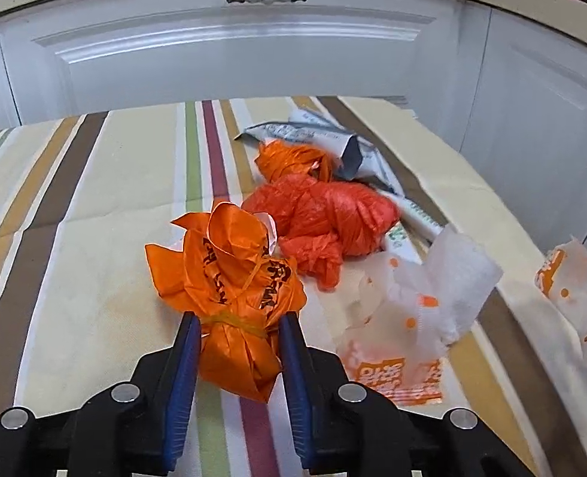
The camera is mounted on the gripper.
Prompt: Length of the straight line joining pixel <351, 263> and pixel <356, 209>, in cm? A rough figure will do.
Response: Measured in 3D, the distance from pixel <351, 263> to pixel <356, 209> is 4 cm.

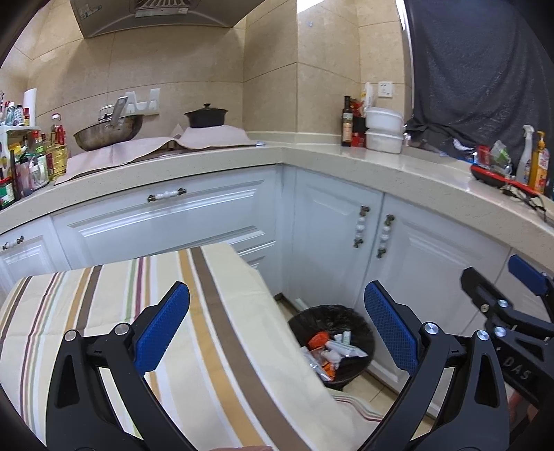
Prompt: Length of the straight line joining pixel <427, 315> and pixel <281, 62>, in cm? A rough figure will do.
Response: Measured in 3D, the distance from pixel <427, 315> to pixel <281, 62> is 108 cm.

